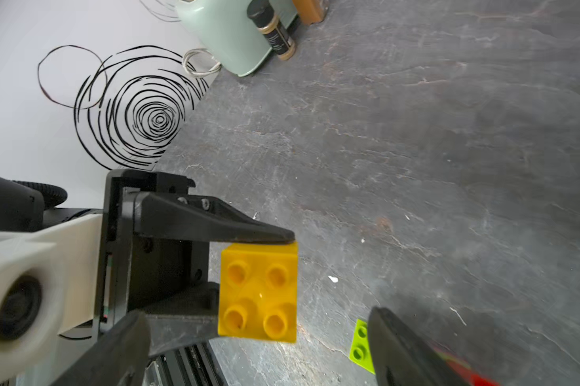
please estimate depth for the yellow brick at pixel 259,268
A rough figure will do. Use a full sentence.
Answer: The estimated depth of the yellow brick at pixel 259,268 from the camera is 0.11 meters.
